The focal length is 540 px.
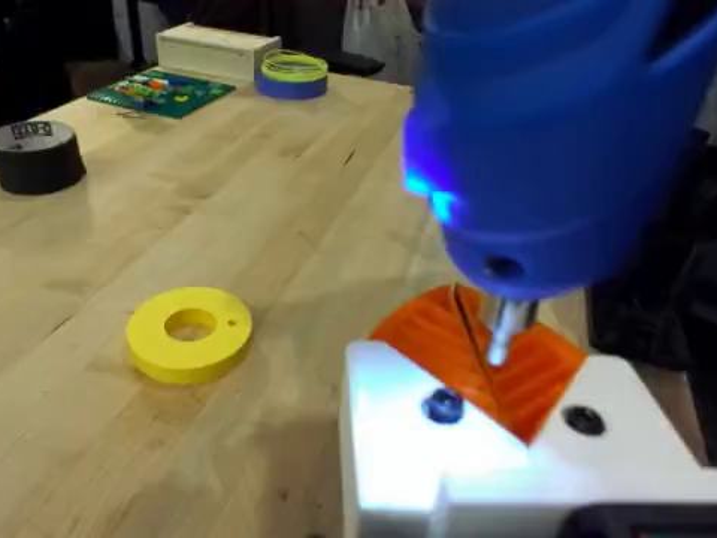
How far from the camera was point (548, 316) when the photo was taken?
0.466 metres

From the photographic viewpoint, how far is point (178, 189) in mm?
581

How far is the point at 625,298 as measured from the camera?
464 mm

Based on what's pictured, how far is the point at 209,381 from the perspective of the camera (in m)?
0.365

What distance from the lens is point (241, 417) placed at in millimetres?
343

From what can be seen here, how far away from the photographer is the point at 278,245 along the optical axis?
511 millimetres

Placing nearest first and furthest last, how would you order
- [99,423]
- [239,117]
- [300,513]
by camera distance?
[300,513], [99,423], [239,117]

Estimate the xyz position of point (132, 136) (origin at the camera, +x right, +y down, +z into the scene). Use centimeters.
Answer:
(-29.1, -17.0, 68.4)

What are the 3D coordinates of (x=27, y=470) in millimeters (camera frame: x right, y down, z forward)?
(-188, 114, 296)

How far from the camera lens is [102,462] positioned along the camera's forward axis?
0.305 metres

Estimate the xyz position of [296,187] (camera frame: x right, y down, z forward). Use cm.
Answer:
(-7.0, -9.2, 61.2)

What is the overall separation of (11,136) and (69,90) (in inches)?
67.86

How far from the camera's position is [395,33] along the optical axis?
1.606 metres

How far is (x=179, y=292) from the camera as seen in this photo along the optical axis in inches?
16.30

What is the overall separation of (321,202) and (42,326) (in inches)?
11.86

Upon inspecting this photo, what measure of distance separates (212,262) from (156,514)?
24.0 cm

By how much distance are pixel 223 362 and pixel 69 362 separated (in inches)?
4.29

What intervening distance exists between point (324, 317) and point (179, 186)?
263 mm

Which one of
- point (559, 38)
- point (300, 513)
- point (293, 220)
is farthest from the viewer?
point (293, 220)

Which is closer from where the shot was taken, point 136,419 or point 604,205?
point 604,205

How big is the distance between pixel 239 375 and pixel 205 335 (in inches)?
1.83

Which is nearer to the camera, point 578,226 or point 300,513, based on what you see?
point 578,226

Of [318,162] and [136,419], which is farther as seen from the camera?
[318,162]
